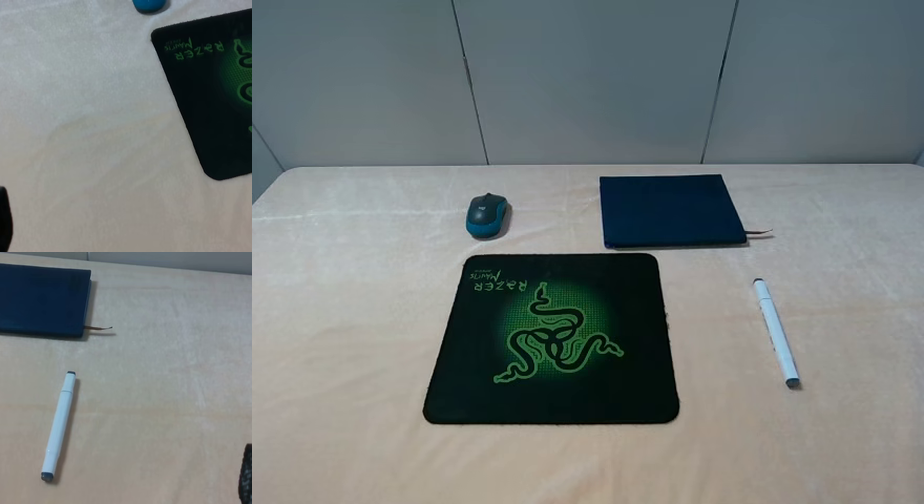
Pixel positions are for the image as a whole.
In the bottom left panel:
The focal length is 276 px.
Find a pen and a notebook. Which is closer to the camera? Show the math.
Pen: at (60, 426), depth ≈ 36.3 cm
Notebook: at (18, 299), depth ≈ 50.4 cm
Comparison: 36.3 < 50.4
Answer: pen
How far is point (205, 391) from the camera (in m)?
0.427
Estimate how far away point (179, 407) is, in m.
0.408
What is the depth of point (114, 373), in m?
0.439
